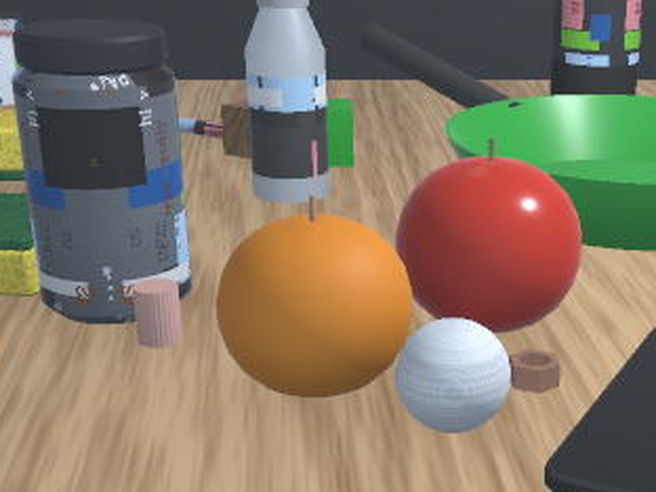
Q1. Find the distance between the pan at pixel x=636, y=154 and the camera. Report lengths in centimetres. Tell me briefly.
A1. The z-distance from the camera to the pan at pixel x=636, y=154 is 78.3 cm.

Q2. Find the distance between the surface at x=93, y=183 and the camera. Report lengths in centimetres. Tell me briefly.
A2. The z-distance from the camera to the surface at x=93, y=183 is 50.5 cm.

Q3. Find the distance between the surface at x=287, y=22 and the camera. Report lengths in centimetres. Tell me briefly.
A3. The z-distance from the camera to the surface at x=287, y=22 is 68.1 cm.

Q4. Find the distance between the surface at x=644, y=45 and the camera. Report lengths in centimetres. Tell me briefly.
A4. The z-distance from the camera to the surface at x=644, y=45 is 130.0 cm.

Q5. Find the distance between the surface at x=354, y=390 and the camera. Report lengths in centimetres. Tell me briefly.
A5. The z-distance from the camera to the surface at x=354, y=390 is 44.1 cm.

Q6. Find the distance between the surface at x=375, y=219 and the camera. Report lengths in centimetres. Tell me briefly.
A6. The z-distance from the camera to the surface at x=375, y=219 is 67.3 cm.

